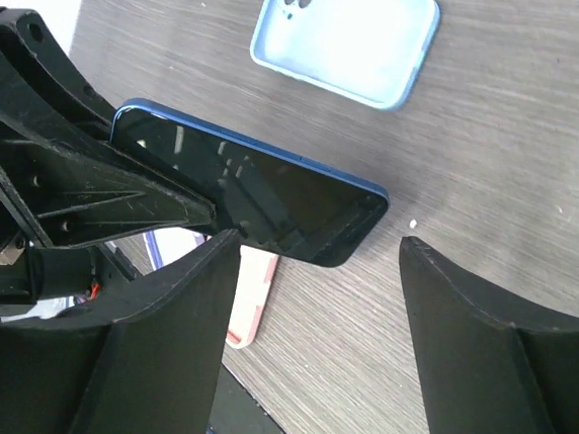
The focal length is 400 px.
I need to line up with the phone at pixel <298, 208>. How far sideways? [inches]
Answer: Just about 0.5 inches to the left.
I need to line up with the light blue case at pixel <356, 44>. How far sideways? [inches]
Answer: Just about 1.0 inches to the right.
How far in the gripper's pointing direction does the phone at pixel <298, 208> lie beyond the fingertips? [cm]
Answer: About 5.2 centimeters along the axis.
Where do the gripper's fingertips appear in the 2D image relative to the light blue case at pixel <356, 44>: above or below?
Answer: The gripper's fingertips appear below the light blue case at pixel <356, 44> in the 2D image.
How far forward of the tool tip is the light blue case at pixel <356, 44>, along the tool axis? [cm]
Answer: About 18.0 centimeters.
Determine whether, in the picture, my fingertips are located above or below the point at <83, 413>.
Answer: In the picture, the fingertips are above the point at <83, 413>.
